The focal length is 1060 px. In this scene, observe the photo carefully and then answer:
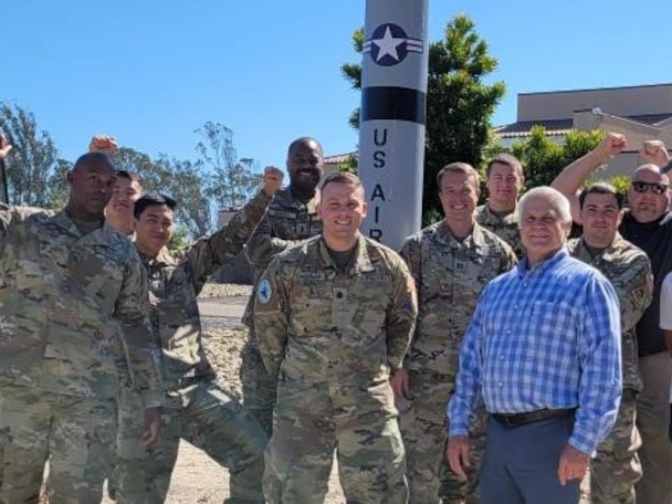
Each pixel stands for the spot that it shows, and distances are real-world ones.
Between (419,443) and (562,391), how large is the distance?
1283mm

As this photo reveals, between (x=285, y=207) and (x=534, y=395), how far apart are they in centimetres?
234

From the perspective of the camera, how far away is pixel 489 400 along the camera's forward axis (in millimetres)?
3894

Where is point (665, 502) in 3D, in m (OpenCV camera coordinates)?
(1.53, 1.16, 4.82)

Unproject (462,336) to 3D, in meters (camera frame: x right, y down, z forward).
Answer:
(0.59, 0.39, 4.89)

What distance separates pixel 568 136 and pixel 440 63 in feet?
7.96

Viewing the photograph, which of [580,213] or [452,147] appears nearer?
[580,213]

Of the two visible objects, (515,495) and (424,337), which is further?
(424,337)

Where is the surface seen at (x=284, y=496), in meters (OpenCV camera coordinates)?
(-0.21, 0.99, 4.30)

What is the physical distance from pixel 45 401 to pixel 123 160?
160 feet

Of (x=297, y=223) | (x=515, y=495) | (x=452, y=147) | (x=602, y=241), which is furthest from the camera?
(x=452, y=147)

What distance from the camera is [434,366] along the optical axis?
4864 millimetres

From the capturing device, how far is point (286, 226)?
569 cm

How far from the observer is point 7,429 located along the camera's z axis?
441 centimetres

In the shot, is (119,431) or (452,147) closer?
(119,431)

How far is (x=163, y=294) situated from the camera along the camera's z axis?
5.32 metres

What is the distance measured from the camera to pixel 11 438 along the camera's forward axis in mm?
4407

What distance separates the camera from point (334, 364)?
4311mm

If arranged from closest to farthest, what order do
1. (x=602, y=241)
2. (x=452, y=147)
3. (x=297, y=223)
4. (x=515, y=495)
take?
(x=515, y=495) < (x=602, y=241) < (x=297, y=223) < (x=452, y=147)

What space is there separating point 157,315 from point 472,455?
5.58 ft

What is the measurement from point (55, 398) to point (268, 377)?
128cm

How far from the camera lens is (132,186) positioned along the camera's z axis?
5.37m

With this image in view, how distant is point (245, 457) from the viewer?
5.17 m
